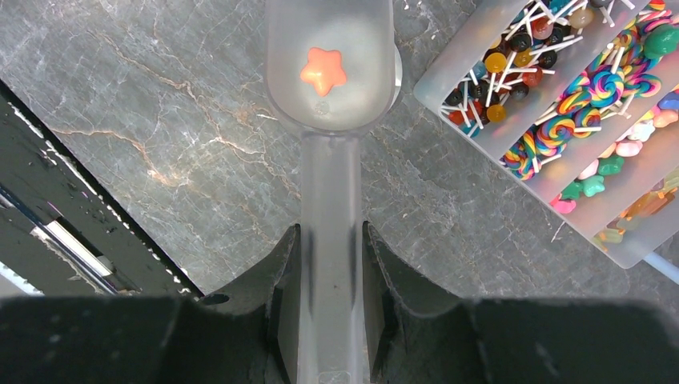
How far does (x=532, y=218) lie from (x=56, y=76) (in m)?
0.447

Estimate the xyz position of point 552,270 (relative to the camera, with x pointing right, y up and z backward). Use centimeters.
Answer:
(26.1, -9.4, -41.8)

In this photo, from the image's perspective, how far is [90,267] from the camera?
326 millimetres

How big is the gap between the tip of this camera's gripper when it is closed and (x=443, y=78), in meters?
0.161

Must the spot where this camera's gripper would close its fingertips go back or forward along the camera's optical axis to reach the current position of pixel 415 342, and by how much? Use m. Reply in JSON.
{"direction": "back", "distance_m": 0.098}

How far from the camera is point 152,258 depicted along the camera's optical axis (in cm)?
33.2

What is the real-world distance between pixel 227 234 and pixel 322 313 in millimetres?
223

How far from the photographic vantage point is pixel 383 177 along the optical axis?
32.4 cm

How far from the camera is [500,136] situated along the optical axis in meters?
0.274

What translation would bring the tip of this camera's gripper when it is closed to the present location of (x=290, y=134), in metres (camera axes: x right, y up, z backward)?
(-0.039, 0.066, -0.143)

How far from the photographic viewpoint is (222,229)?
32.7 cm

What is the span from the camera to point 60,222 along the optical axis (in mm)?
301

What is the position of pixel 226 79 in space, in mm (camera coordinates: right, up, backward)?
(-86, 87, -264)

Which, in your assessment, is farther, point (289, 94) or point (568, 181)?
point (568, 181)

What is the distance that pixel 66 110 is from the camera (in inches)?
10.22

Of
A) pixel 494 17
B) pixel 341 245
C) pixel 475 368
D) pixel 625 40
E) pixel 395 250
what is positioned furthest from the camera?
pixel 395 250

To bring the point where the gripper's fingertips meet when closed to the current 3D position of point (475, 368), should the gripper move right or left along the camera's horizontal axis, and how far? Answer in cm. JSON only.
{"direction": "right", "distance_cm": 1.6}

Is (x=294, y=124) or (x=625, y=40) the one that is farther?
(x=625, y=40)

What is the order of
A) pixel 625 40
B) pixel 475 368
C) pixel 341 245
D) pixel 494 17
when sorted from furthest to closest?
pixel 625 40 → pixel 494 17 → pixel 341 245 → pixel 475 368

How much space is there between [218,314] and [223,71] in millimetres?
255

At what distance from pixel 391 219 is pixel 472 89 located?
144 mm

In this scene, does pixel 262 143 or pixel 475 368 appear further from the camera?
pixel 262 143

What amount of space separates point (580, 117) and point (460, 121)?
91mm

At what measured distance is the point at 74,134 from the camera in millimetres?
269

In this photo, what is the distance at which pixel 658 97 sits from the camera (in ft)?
0.860

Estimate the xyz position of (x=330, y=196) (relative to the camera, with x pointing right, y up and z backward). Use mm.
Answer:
(-3, -1, -139)

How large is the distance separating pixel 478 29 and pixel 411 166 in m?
0.124
